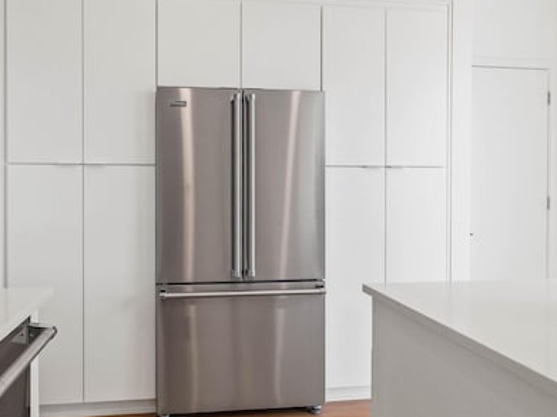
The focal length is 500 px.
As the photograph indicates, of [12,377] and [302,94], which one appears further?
[302,94]

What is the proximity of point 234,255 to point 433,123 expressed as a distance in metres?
1.45

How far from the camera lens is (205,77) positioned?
270 cm

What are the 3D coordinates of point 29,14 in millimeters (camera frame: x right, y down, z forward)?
(-1303, -1013, 2481)

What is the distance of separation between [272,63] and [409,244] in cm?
132

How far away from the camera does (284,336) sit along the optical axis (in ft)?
8.84

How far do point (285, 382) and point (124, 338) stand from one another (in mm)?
897

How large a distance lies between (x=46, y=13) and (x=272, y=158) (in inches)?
55.7

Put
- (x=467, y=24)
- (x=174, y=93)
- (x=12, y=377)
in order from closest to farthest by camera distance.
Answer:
(x=12, y=377)
(x=174, y=93)
(x=467, y=24)

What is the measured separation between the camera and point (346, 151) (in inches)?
114

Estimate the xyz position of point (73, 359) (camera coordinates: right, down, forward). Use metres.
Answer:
(-1.09, 0.80, 2.57)

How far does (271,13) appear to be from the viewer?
276 centimetres

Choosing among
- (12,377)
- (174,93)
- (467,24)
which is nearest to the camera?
(12,377)

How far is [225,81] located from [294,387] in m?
1.71

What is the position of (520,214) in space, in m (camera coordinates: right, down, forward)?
(1.78, 0.04, 3.80)

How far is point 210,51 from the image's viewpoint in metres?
2.69

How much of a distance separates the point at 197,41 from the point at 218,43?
0.12 metres

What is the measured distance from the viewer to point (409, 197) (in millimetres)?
2992

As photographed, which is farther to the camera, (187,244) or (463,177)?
(463,177)

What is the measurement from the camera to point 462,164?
3.06 metres

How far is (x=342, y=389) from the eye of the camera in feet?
9.62

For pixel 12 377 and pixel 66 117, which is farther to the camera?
pixel 66 117

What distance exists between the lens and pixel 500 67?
12.1ft
